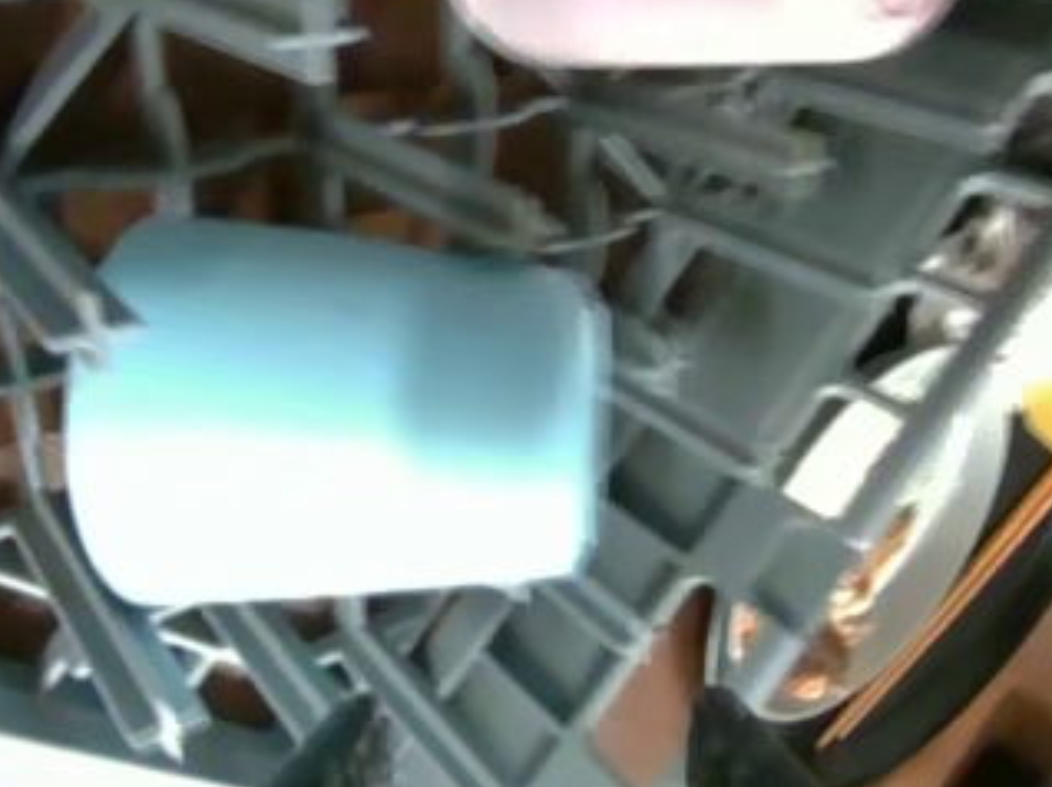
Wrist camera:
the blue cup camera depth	18cm.
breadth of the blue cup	9cm.
